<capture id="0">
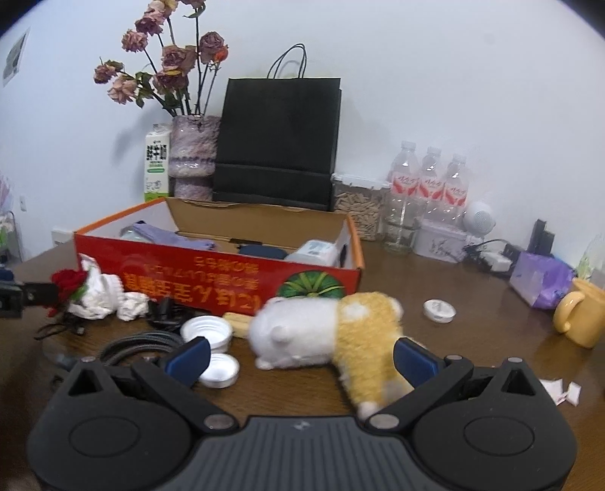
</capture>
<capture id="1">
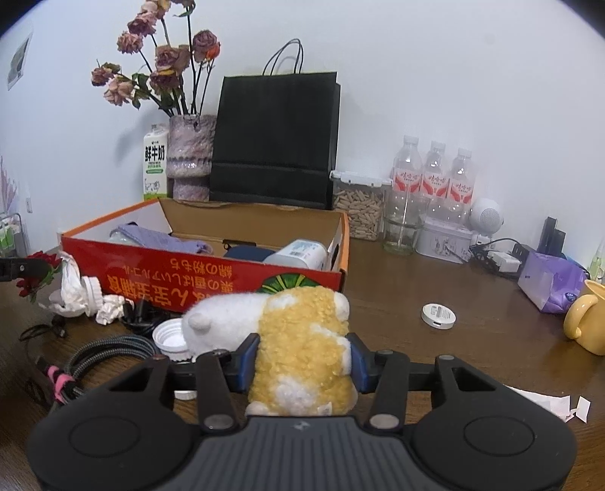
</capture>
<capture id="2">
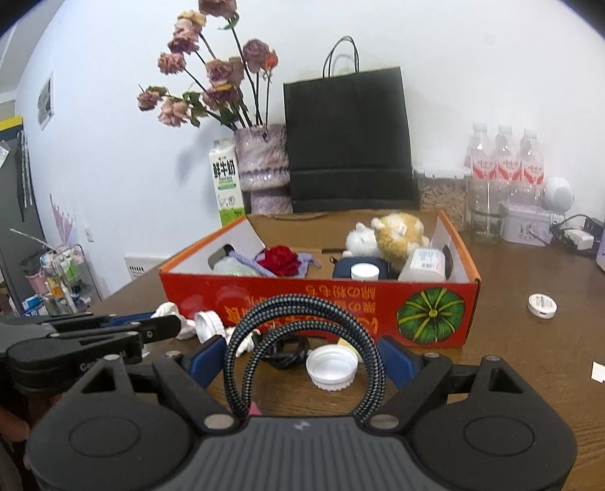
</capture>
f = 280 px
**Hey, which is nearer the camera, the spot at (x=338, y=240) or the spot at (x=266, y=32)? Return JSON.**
{"answer": "spot at (x=338, y=240)"}

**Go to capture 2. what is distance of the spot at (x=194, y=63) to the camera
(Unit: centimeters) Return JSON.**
{"answer_cm": 64}

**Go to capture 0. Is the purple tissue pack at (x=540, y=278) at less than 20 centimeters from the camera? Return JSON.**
{"answer": false}

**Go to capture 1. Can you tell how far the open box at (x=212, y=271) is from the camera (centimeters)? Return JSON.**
{"answer_cm": 23}

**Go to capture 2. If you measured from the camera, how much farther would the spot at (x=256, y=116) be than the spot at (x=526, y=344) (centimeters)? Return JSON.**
{"answer_cm": 33}

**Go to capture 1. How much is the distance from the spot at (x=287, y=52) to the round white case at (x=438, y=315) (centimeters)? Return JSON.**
{"answer_cm": 66}

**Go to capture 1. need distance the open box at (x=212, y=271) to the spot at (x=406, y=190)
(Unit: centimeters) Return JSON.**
{"answer_cm": 45}

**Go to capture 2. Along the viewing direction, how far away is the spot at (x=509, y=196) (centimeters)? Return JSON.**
{"answer_cm": 44}

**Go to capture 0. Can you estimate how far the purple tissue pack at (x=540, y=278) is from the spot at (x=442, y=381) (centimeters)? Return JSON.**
{"answer_cm": 46}

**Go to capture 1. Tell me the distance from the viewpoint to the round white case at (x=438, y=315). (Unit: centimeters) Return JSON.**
{"answer_cm": 29}

